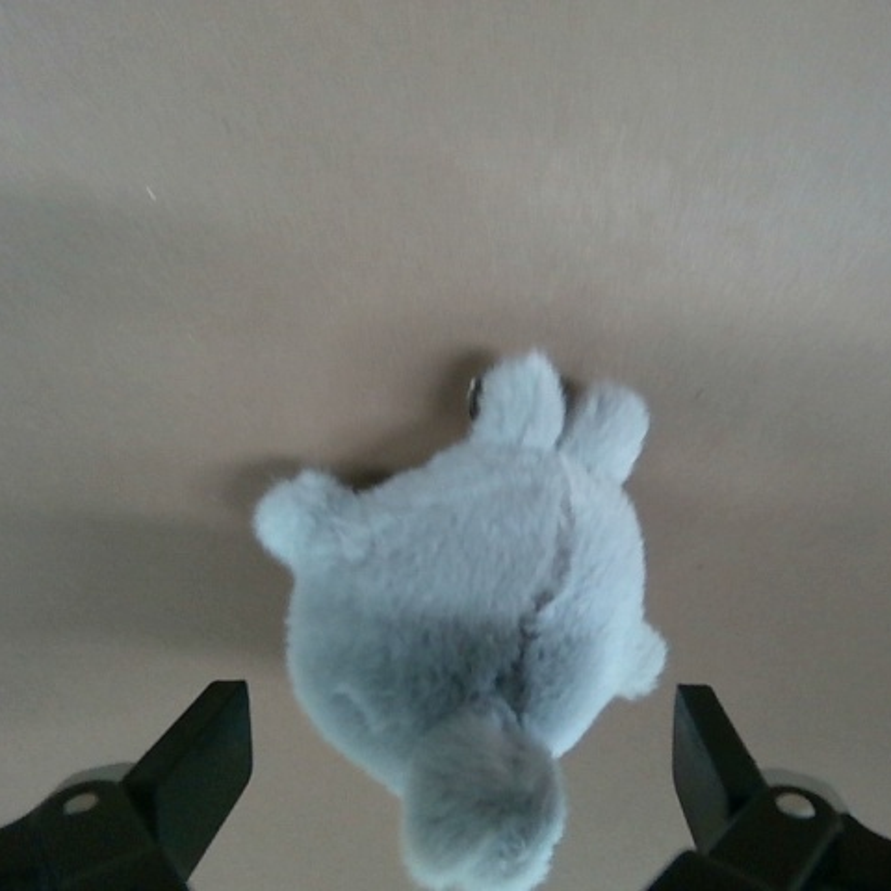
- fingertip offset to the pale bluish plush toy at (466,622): Right: 0.1 cm, then up: 2.4 cm, then forward: 0.0 cm.
